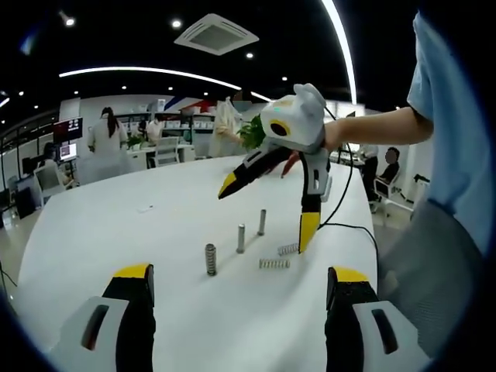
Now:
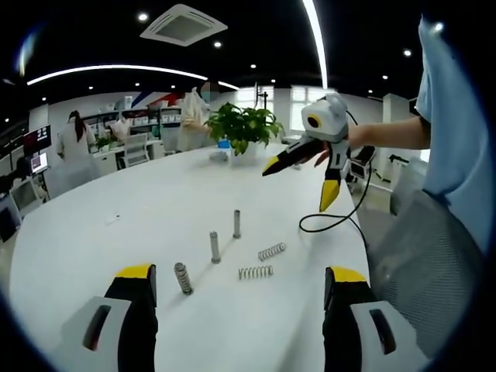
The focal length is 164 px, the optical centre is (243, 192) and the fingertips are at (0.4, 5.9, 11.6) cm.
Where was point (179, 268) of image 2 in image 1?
[209, 248]
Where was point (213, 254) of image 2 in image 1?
[239, 245]
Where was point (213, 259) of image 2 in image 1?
[238, 249]
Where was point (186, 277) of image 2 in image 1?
[214, 257]
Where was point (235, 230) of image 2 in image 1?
[260, 228]
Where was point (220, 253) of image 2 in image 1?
[245, 245]
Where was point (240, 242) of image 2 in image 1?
[263, 238]
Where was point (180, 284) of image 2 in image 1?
[207, 264]
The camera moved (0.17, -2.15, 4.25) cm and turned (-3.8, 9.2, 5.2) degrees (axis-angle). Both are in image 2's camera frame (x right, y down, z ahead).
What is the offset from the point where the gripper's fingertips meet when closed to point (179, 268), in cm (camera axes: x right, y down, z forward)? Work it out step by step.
Match in image 1: (209, 248)
Lens distortion: too large to triangulate
Depth ≈ 16.7 cm
Right of the camera ≈ -7.5 cm
Down from the camera ≈ 8.9 cm
Offset = (right, down, depth) - fingertips = (-7.5, 8.9, 16.7) - (0.4, 5.9, 11.6) = (-7.9, 3.0, 5.1) cm
Would the fingertips close on that exact spot? no
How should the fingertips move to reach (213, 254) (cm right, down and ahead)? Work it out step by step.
Match in image 1: (239, 245)
Lens distortion: too large to triangulate
Depth ≈ 24.4 cm
Right of the camera ≈ -4.8 cm
Down from the camera ≈ 9.9 cm
Offset = (right, down, depth) - fingertips = (-4.8, 9.9, 24.4) - (0.4, 5.9, 11.6) = (-5.2, 4.0, 12.8) cm
Would the fingertips close on that exact spot? no
